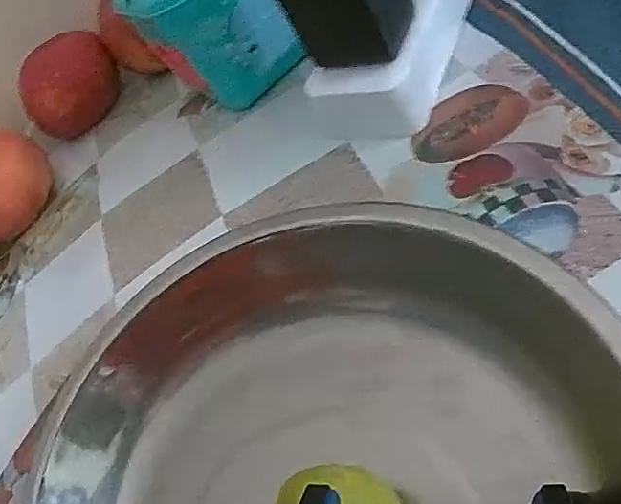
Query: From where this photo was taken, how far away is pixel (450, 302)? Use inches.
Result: Roughly 7.2 in.
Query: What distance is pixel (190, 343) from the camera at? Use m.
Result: I'd estimate 0.221 m.
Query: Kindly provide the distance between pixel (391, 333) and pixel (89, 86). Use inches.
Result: Around 11.1 in, point to point.
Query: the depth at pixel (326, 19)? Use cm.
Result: Around 22.0 cm.
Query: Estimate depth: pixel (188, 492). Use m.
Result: Close to 0.204 m.
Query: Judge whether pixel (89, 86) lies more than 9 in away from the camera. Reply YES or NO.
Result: YES.
